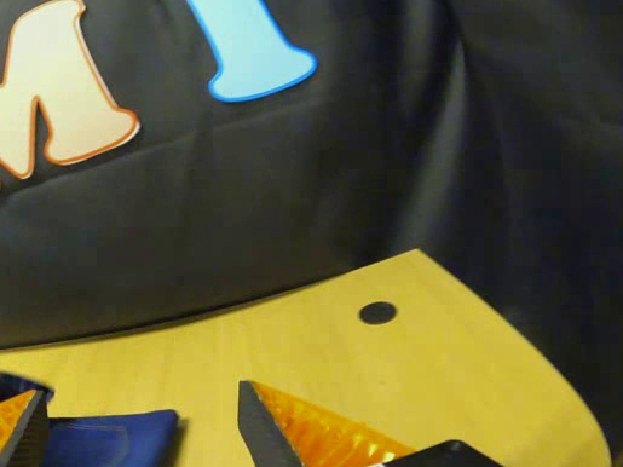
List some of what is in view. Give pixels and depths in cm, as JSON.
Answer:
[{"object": "table", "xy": [329, 351], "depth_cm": 49.7}]

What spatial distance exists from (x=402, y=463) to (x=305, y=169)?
0.534 meters

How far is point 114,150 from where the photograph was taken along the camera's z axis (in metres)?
0.481

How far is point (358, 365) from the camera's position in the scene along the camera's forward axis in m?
0.458

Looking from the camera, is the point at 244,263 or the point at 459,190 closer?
the point at 244,263

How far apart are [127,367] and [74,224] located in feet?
0.857

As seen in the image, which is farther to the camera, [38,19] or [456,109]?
[456,109]

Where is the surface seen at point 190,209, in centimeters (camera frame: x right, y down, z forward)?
(-17.6, -3.9, 54.6)

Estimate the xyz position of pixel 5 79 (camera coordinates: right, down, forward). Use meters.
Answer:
(-0.425, -0.274, 0.397)

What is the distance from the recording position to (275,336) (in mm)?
544

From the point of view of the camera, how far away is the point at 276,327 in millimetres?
568

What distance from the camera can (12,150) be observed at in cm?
42.5

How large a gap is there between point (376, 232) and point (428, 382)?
1.117 feet

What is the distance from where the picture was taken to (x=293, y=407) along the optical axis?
0.129m

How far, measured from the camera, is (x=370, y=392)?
1.342ft

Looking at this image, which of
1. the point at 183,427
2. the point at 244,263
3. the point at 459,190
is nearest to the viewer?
the point at 183,427

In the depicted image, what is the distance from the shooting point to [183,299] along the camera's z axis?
0.599m

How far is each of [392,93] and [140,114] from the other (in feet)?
1.368
